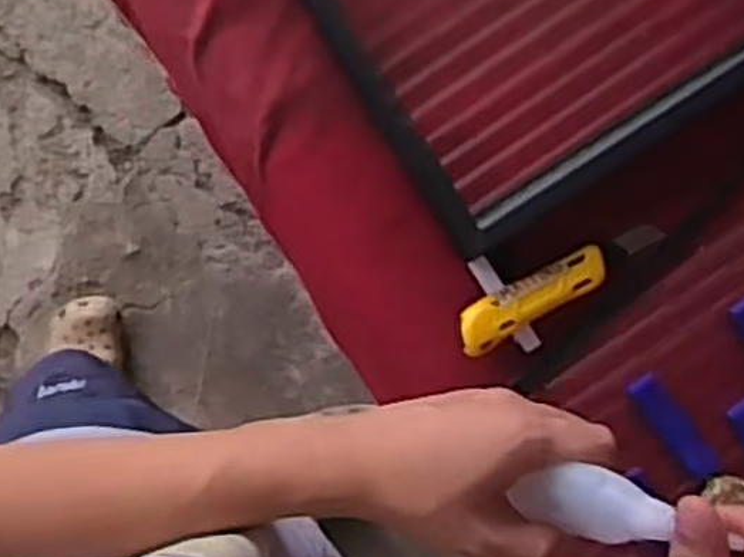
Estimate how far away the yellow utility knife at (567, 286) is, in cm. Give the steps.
Edges: (460, 325), (665, 237)
Physical size parallel to the image plane ≈ 16.8 cm
Size in pixels = √((665 - 460)² + (325 - 237)²) = 223 px
Focal length ≈ 1030 px
Distance from the camera = focal length × physical size / size in pixels = 1030 × 16.8 / 223 = 77.6 cm
